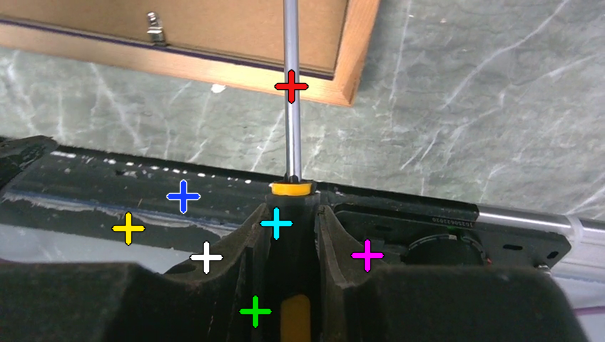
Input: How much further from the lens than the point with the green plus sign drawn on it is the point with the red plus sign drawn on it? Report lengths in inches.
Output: 0.9
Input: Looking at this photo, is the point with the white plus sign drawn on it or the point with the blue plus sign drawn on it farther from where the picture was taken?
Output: point with the blue plus sign drawn on it
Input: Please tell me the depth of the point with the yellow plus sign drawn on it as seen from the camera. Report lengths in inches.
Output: 12.6
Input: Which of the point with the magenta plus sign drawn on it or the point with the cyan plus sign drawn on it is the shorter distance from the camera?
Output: point with the magenta plus sign drawn on it
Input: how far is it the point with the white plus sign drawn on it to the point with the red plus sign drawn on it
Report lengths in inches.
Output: 2.7
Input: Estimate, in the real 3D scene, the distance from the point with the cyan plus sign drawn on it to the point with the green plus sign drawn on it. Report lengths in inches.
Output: 1.3
